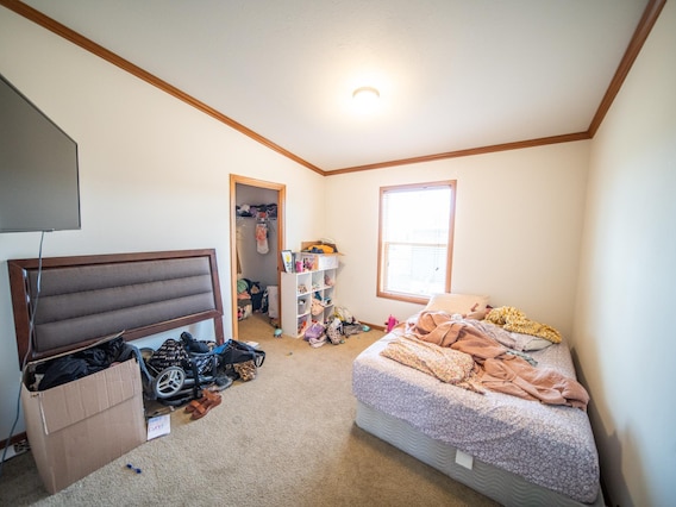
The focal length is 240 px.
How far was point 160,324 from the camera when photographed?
2.05m

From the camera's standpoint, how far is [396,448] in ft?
5.49

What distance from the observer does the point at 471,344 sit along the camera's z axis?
196 cm

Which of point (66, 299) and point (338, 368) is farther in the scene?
point (338, 368)

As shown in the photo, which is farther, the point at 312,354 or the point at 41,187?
the point at 312,354

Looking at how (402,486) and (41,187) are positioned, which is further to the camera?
(402,486)

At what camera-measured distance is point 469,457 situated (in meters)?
1.41

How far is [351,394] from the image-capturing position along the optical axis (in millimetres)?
2178

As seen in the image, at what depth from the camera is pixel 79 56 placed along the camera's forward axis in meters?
1.65

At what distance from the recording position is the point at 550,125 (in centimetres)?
240

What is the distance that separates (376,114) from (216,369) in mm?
2853

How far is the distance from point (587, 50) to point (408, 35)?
1069mm

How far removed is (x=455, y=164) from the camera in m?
3.08

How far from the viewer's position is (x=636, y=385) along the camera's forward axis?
1237mm

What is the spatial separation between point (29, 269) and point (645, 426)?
3438 millimetres

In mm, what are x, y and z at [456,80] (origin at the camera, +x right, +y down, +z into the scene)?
(850, -1270, 1842)

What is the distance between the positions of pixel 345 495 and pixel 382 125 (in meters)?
2.93

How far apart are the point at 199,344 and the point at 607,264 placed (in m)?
3.31

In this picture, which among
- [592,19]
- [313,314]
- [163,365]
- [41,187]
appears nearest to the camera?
[41,187]

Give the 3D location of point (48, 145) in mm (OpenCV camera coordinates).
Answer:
(-1508, -556, 1143)

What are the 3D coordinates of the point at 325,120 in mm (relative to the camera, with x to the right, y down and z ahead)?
(-152, -1365, 2485)

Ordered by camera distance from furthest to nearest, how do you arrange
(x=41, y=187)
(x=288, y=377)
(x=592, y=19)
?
(x=288, y=377) > (x=592, y=19) > (x=41, y=187)

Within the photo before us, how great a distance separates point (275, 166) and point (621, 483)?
3733mm
